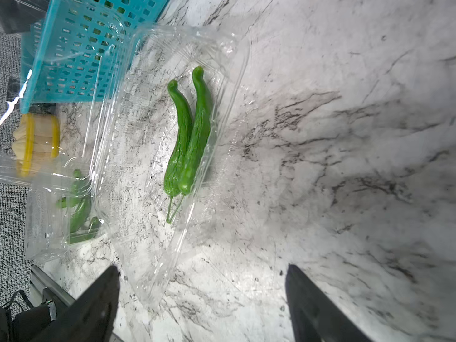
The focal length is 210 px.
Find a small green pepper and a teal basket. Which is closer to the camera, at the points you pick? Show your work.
Small green pepper: pixel (201, 132), depth ≈ 17.1 cm
Teal basket: pixel (96, 8), depth ≈ 21.2 cm
Compare the depths: 17.1 < 21.2
Closer: small green pepper
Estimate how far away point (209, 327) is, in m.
0.174
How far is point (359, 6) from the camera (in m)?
0.119
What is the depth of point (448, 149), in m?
0.093
